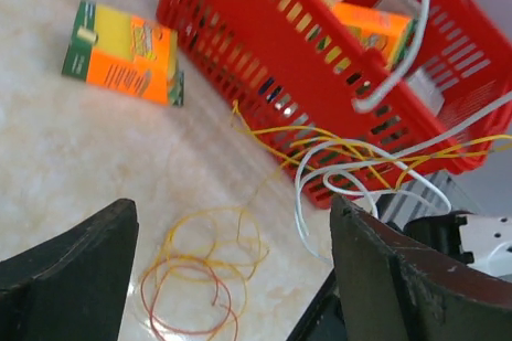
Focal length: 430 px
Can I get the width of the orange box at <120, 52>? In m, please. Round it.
0.13 m.
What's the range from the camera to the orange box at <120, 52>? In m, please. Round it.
0.50 m.
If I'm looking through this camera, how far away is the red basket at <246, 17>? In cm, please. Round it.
52 cm.
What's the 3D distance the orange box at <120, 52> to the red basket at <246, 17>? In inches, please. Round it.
6 in.
